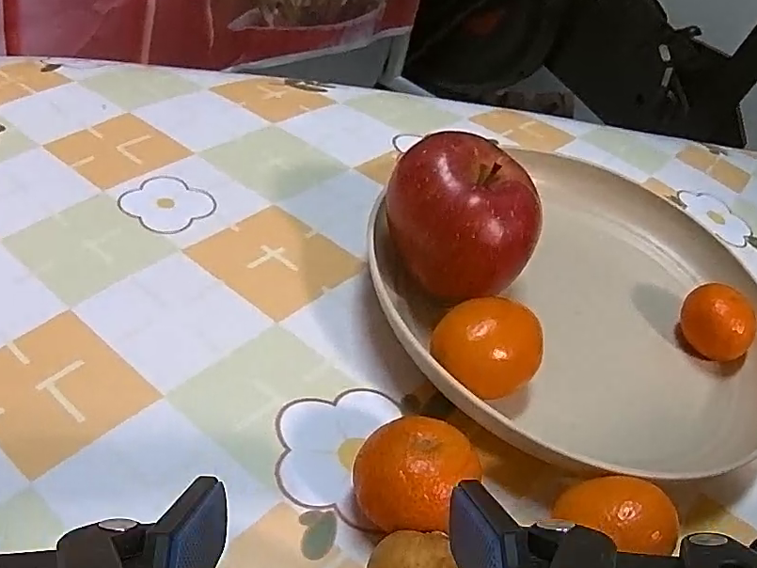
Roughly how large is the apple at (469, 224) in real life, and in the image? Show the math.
Physical span ≈ 6.2 cm
Endpoints: (406, 152), (515, 277)
Apparent span = sqrt((515 - 406)^2 + (277 - 152)^2) = 166 px
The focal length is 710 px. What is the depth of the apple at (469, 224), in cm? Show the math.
Depth = focal length * physical span / apparent span = 710 * 6.2 / 166 = 26.5 cm
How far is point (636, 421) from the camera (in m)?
0.257
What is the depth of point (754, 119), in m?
1.229
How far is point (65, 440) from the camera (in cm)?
21.5
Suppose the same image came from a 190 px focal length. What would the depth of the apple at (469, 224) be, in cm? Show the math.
Depth = focal length * physical span / apparent span = 190 * 6.2 / 166 = 7.1 cm
